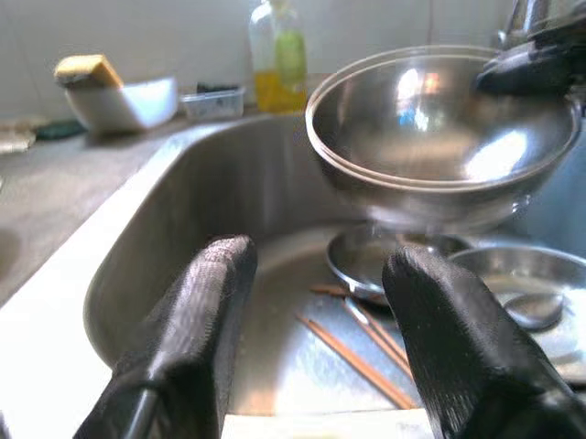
The spot at column 93, row 99 lies at roughly 42.9 centimeters from the camera.
From the look of it, the spot at column 210, row 110 is 47.6 centimeters from the camera.
Between the spot at column 188, row 283 and the spot at column 208, row 169, the one lying at greater depth is the spot at column 208, row 169.
In this image, the depth of the spot at column 416, row 25 is roughly 52.1 centimeters.
The spot at column 535, row 107 sits 23.3 centimeters from the camera.
